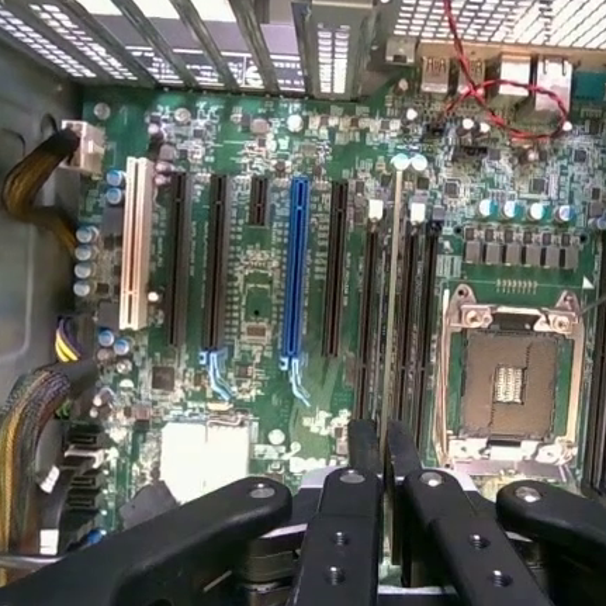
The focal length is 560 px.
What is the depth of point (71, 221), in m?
0.281
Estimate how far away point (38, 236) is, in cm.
26.3
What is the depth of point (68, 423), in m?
0.288
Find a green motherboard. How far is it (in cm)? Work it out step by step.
Location: (345, 265)
Endpoints: (80, 309), (597, 291)
Apparent span = √((597 − 80)² + (309 − 291)²) = 517 px
Real span ≈ 27.1 cm
Distance = focal length × real span / apparent span = 560 × 27.1 / 517 = 29.4 cm
